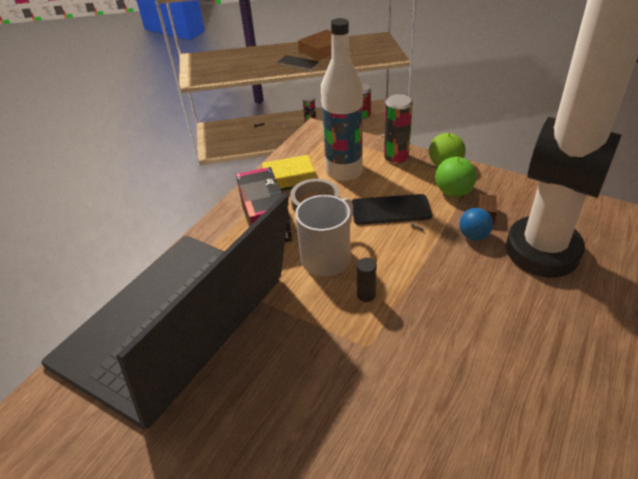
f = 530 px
what is distance of the laptop at (178,326) to the camera
(Unit: inches) Leave out the unit.
Answer:
24.6
depth of the can at (398,128)
(Unit: inches) Leave out the unit.
Answer:
40.6
Less than 60 inches between the lens and the surface at (202,334)?
Answer:
yes
Now determine: the mug at (328,243) or the sponge at (291,171), which is farther from the camera?
Answer:
sponge
Pick the farther one: the surface at (356,223) or the surface at (223,66).
Answer:
surface at (223,66)
